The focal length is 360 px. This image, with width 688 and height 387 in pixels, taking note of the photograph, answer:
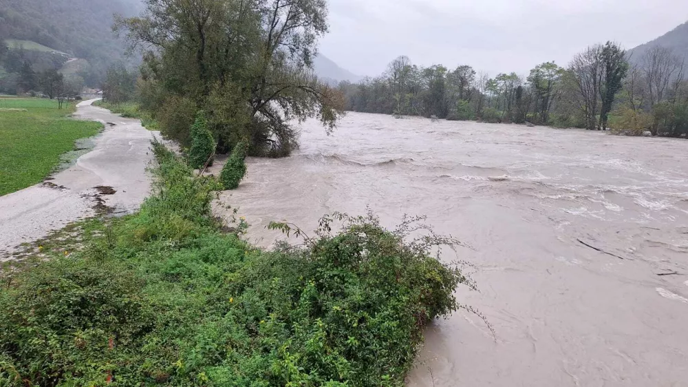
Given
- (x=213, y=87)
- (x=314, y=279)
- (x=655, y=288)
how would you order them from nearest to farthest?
(x=314, y=279)
(x=655, y=288)
(x=213, y=87)

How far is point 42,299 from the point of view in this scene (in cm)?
402

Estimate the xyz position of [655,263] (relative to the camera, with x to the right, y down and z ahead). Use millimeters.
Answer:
(6702, 1503, 7754)

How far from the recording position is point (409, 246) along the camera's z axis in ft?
18.3

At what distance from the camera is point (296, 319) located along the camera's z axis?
4633 millimetres

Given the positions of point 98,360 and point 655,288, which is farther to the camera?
point 655,288

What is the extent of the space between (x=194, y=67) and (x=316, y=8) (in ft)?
28.5

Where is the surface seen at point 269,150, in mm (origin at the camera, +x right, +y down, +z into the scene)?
(-4692, -2703, 22641)

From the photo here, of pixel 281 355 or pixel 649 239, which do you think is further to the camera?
pixel 649 239

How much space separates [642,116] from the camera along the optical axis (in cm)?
2980

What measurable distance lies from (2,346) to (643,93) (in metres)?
57.3

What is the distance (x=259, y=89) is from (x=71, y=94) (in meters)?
70.9

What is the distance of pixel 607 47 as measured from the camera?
3966cm

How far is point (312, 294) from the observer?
471cm

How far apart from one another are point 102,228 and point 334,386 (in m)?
7.73

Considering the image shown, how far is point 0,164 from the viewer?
566 inches

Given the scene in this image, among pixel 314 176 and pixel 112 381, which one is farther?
pixel 314 176

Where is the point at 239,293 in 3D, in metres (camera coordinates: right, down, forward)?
(-1.60, 1.54, 5.54)

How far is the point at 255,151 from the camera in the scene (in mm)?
22359

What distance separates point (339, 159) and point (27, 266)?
52.6 feet

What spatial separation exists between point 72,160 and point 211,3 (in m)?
10.3

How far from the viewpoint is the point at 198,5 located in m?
18.5

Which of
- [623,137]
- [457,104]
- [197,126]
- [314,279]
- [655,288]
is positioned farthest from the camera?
[457,104]
